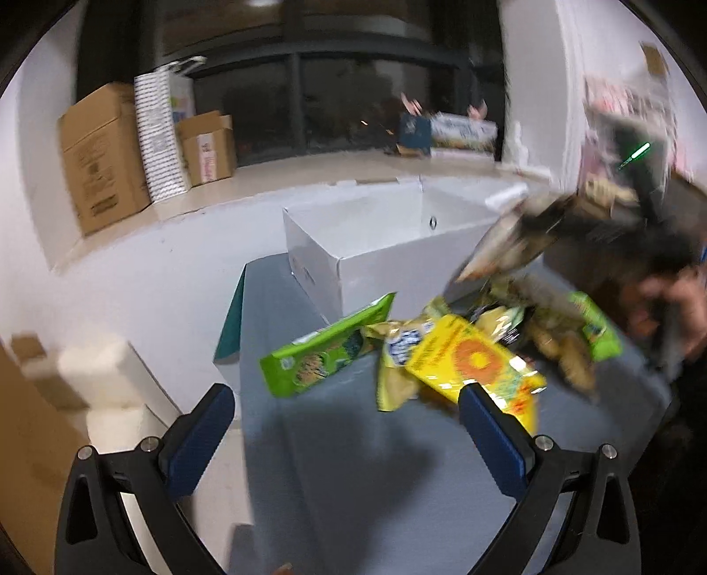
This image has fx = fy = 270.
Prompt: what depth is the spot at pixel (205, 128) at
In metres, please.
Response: roughly 0.555 m

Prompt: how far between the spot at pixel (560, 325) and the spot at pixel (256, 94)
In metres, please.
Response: roughly 1.072 m

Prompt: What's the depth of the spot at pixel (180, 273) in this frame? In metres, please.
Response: roughly 0.482 m

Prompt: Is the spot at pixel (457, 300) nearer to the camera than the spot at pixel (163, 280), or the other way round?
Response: the spot at pixel (457, 300)

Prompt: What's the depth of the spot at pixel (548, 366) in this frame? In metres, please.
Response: roughly 0.268 m

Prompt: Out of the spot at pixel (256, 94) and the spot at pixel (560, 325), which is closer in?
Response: the spot at pixel (560, 325)

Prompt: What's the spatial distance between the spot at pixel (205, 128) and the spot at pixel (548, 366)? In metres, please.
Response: roughly 0.904 m

